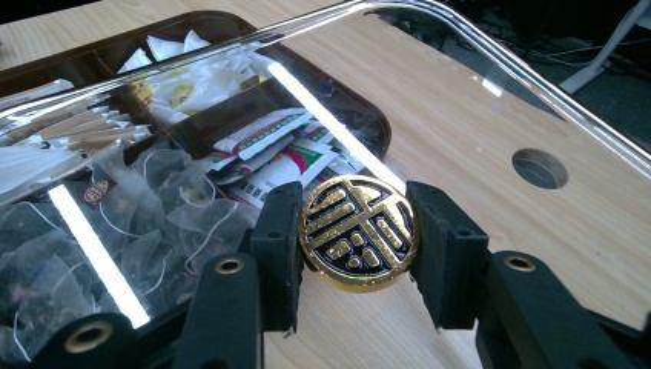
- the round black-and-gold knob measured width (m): 0.033
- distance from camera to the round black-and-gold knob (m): 0.090
